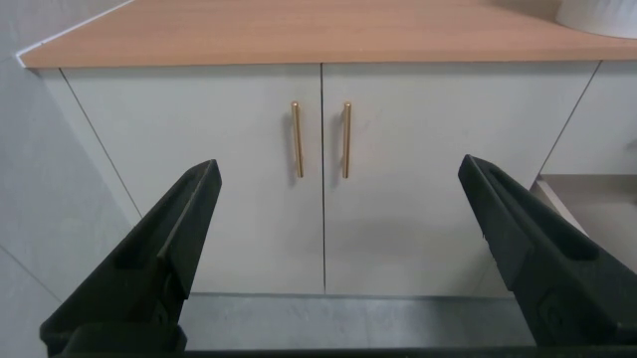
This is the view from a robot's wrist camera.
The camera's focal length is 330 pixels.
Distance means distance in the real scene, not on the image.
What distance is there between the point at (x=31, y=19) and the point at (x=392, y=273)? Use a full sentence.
The actual distance between the point at (x=31, y=19) and the point at (x=392, y=273) is close to 870 mm.
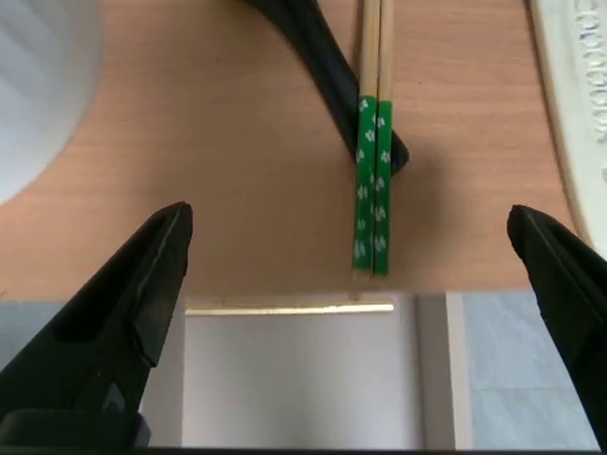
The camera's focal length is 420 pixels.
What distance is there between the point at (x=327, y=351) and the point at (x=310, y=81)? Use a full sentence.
The actual distance between the point at (x=327, y=351) and the point at (x=310, y=81) is close to 440 mm.
